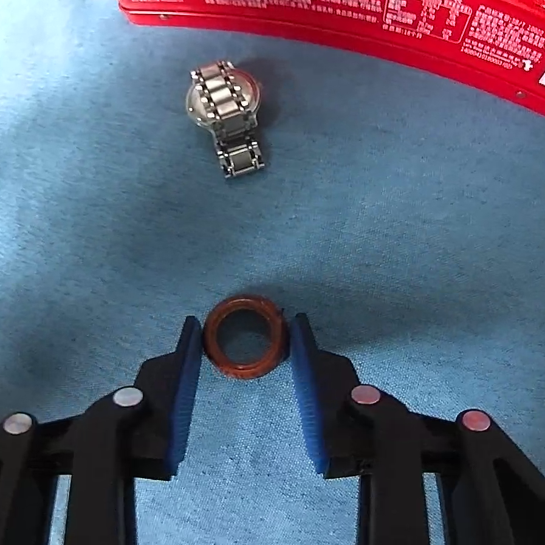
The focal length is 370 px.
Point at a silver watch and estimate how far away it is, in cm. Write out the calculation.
Position in the image: (222, 95)
Opposite edges: (194, 120), (256, 117)
Size in the image = sqrt((256 - 194)^2 + (120 - 117)^2) = 62 px
True size: about 2.4 cm
Distance from the camera = focal length * true size / size in the image = 370 * 2.4 / 62 = 14.3 cm
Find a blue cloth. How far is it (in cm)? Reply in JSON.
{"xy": [496, 256], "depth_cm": 11.8}
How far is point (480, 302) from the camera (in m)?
0.114
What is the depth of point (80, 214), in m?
0.147
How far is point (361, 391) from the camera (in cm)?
7.8
